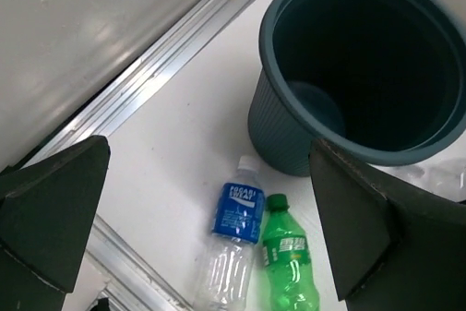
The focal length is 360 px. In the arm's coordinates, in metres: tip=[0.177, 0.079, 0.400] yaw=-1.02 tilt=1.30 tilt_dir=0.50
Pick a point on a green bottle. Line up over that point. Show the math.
Green bottle: pixel (287, 261)
Going straight down, the gripper lands at: (171, 227)
Gap right in the image ~ 0.147 m
Gap up in the image ~ -0.045 m
Image right, in the arm's axes = (cos(yaw), sin(yaw)) = (cos(-1.02), sin(-1.02)) = (0.523, -0.852)
Image up, in the arm's axes = (-sin(yaw), cos(yaw)) = (0.852, 0.523)
Move = gap right * image right + gap up * image up = 0.147 * (0.523, -0.852) + (-0.045) * (0.852, 0.523) = (0.039, -0.149) m
Target = tip + move = (0.177, 0.079) + (0.039, -0.149) = (0.216, -0.070) m
Length of the move = sqrt(0.039**2 + (-0.149)**2) = 0.154 m
Already lined up (within 0.02 m)? 0.154 >= 0.02, so no
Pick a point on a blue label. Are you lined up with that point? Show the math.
Blue label: pixel (240, 209)
Going straight down, the gripper lands at: (171, 227)
Gap right in the image ~ 0.086 m
Gap up in the image ~ 0.020 m
Image right, in the arm's axes = (cos(yaw), sin(yaw)) = (cos(-1.02), sin(-1.02)) = (0.523, -0.852)
Image up, in the arm's axes = (-sin(yaw), cos(yaw)) = (0.852, 0.523)
Move = gap right * image right + gap up * image up = 0.086 * (0.523, -0.852) + 0.020 * (0.852, 0.523) = (0.062, -0.063) m
Target = tip + move = (0.177, 0.079) + (0.062, -0.063) = (0.239, 0.016) m
Length of the move = sqrt(0.062**2 + (-0.063)**2) = 0.088 m
Lined up (within 0.02 m)? 0.088 >= 0.02, so no
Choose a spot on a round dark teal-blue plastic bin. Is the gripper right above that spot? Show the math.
Round dark teal-blue plastic bin: pixel (352, 31)
Going straight down, the gripper lands at: (171, 227)
Gap right in the image ~ 0.220 m
Gap up in the image ~ 0.237 m
Image right, in the arm's axes = (cos(yaw), sin(yaw)) = (cos(-1.02), sin(-1.02)) = (0.523, -0.852)
Image up, in the arm's axes = (-sin(yaw), cos(yaw)) = (0.852, 0.523)
Move = gap right * image right + gap up * image up = 0.220 * (0.523, -0.852) + 0.237 * (0.852, 0.523) = (0.317, -0.063) m
Target = tip + move = (0.177, 0.079) + (0.317, -0.063) = (0.494, 0.016) m
Length of the move = sqrt(0.317**2 + (-0.063)**2) = 0.323 m
Lined up (within 0.02 m)? 0.323 >= 0.02, so no
